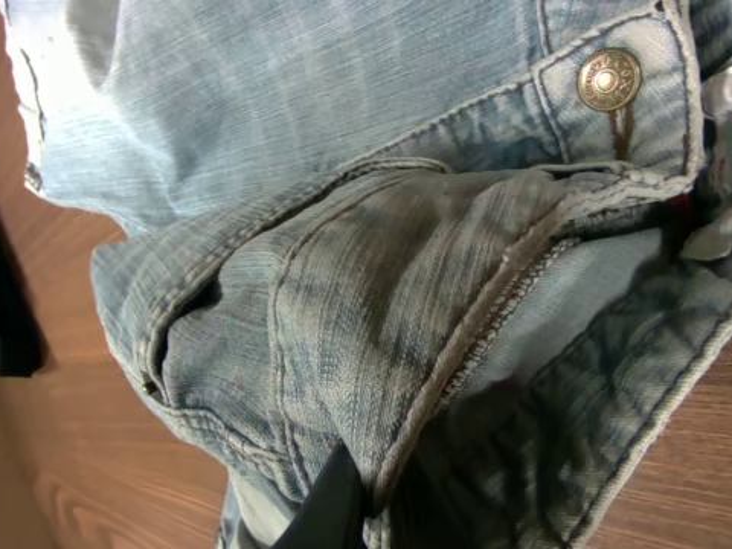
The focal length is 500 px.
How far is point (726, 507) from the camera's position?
16.3 centimetres

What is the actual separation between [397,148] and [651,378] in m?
0.12

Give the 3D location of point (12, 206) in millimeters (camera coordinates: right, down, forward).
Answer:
(-368, -71, 527)

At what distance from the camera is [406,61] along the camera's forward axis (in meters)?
0.19

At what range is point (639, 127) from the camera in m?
0.14

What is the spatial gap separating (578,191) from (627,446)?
0.233 ft

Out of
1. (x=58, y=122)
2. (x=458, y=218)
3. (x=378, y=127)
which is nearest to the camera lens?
(x=458, y=218)

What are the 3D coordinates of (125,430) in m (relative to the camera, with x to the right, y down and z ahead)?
(-0.239, 0.156, 0.500)

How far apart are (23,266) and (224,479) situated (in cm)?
35.8

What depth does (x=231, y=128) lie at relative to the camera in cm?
24.8

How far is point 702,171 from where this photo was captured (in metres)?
0.14

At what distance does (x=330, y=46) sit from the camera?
0.20 m

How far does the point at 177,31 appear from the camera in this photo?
0.756 feet

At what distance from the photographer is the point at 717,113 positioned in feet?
0.43

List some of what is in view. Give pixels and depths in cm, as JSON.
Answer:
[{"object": "metal button", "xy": [609, 80], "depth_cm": 14.0}]

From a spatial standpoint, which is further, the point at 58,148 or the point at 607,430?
the point at 58,148

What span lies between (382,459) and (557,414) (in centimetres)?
8.9

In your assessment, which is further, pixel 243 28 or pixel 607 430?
pixel 243 28
